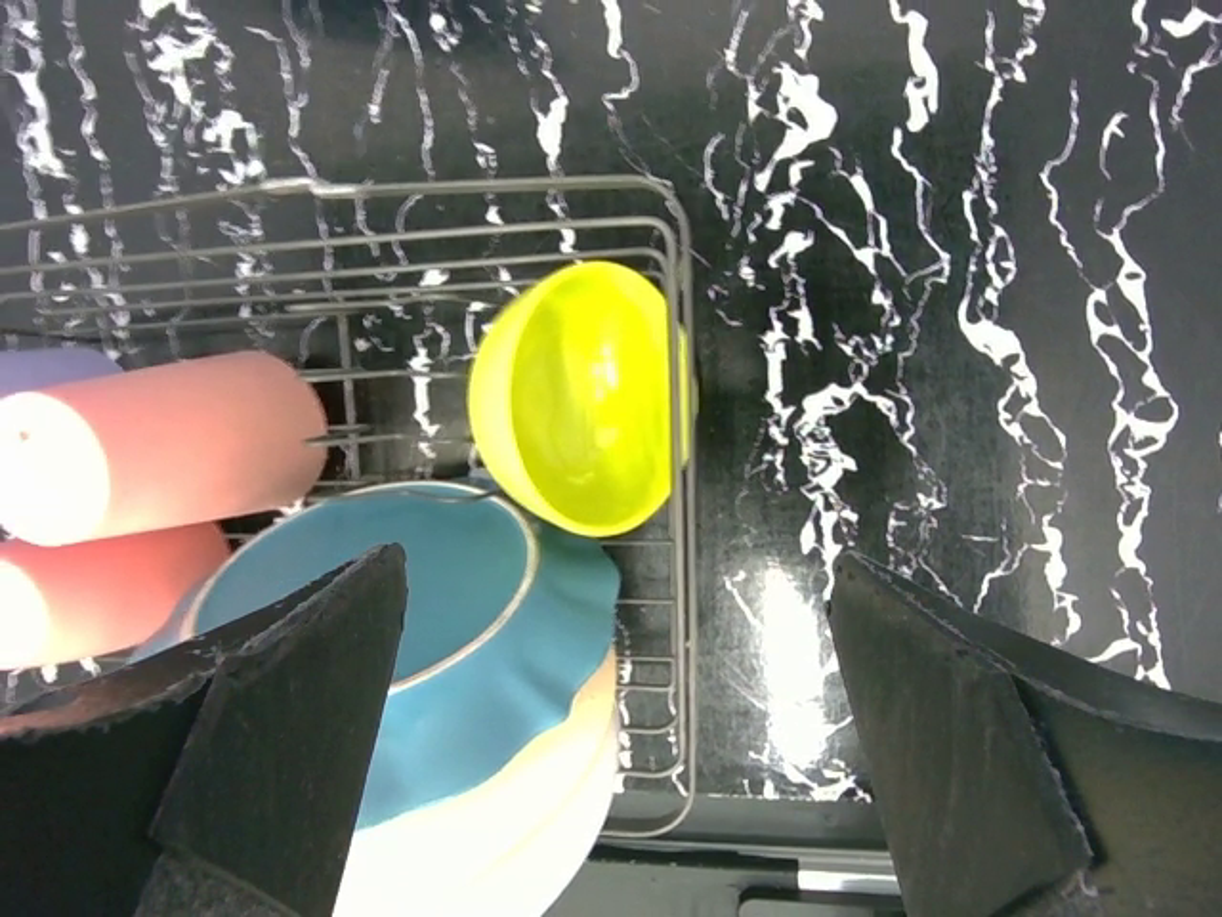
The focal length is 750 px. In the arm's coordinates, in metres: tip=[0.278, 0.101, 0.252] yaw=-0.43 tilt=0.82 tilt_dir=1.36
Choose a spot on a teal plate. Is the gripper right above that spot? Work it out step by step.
Teal plate: at (510, 597)
Going straight down, the gripper lands at: (723, 469)
Gap right in the picture ≈ -0.072 m
Gap up in the picture ≈ -0.041 m
Picture right, in the arm's axes = (cos(yaw), sin(yaw)) = (cos(-0.43), sin(-0.43)) = (0.909, -0.417)
Picture up, in the arm's axes = (-sin(yaw), cos(yaw)) = (0.417, 0.909)
Move = gap right × picture right + gap up × picture up = -0.072 × (0.909, -0.417) + (-0.041) × (0.417, 0.909) = (-0.083, -0.007) m
New position = tip + move = (0.278, 0.101) + (-0.083, -0.007) = (0.195, 0.094) m
Distance to move = √((-0.083)² + (-0.007)²) = 0.083 m
Lined up (within 0.02 m)? 0.083 ≥ 0.02, so no
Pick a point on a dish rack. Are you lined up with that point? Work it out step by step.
Dish rack: at (371, 285)
Going straight down, the gripper lands at: (723, 469)
Gap right in the picture ≈ -0.193 m
Gap up in the picture ≈ 0.101 m
Picture right, in the arm's axes = (cos(yaw), sin(yaw)) = (cos(-0.43), sin(-0.43)) = (0.909, -0.417)
Picture up, in the arm's axes = (-sin(yaw), cos(yaw)) = (0.417, 0.909)
Move = gap right × picture right + gap up × picture up = -0.193 × (0.909, -0.417) + 0.101 × (0.417, 0.909) = (-0.133, 0.172) m
New position = tip + move = (0.278, 0.101) + (-0.133, 0.172) = (0.145, 0.273) m
Distance to move = √((-0.133)² + 0.172²) = 0.217 m
Lined up (within 0.02 m)? 0.217 ≥ 0.02, so no
